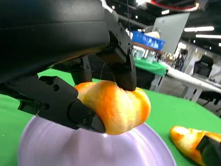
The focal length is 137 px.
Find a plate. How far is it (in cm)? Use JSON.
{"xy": [51, 148], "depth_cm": 16.5}
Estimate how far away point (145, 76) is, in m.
0.952
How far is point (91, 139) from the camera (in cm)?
20.0
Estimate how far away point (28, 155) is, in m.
0.135
